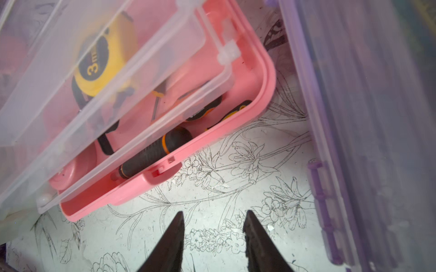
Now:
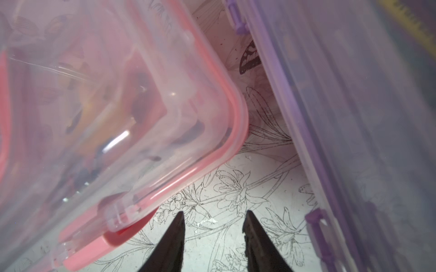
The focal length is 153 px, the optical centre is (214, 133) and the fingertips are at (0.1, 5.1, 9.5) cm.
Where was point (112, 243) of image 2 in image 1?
[149, 182]
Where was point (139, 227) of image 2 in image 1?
[167, 177]
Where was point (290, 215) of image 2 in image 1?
[297, 184]
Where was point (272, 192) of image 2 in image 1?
[283, 163]
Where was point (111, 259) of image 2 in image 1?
[132, 214]
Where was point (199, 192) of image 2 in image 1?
[215, 160]
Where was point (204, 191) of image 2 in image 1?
[219, 159]
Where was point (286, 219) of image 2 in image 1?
[293, 188]
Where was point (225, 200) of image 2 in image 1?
[239, 168]
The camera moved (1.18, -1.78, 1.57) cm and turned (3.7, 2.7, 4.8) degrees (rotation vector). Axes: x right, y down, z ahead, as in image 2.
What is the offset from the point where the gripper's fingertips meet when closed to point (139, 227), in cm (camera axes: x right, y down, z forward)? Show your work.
In image 1: (167, 177)
Lens distortion: small
Corrected for the turn = (167, 177) rotated by (-3.7, -2.7, -4.8) degrees = (162, 193)
Parallax in y = 193 - 227 = -34 px
Pixels from centre = 193 - 133 = 60 px
Depth = (focal length × move down - pixels from centre × move ahead) / parallax = (153 × (-1.78) - 60 × 1.57) / (-34) = (-272.34 - 94.2) / (-34) = -366.54 / (-34) = 10.8 cm
Right of the camera ≈ -5.3 cm
Down from the camera ≈ 6.2 cm
From the fingertips = (right, down, depth) - fingertips = (-5.3, 6.2, 10.8) - (0.1, 5.1, 9.5) = (-5.4, 1.1, 1.3) cm
Between the fingers? no
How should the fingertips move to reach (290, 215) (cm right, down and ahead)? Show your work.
In image 1: (297, 184)
Lens distortion: small
Corrected for the turn = (297, 184) rotated by (-3.7, -2.7, -4.8) degrees = (294, 187)
Parallax in y = 187 - 215 = -28 px
Pixels from centre = 187 - 133 = 54 px
Depth = (focal length × move down - pixels from centre × move ahead) / parallax = (153 × (-1.78) - 54 × 1.57) / (-28) = (-272.34 - 84.78) / (-28) = -357.12 / (-28) = 12.8 cm
Right of the camera ≈ 6.4 cm
Down from the camera ≈ 6.4 cm
From the fingertips = (right, down, depth) - fingertips = (6.4, 6.4, 12.8) - (0.1, 5.1, 9.5) = (6.3, 1.3, 3.3) cm
Between the fingers? no
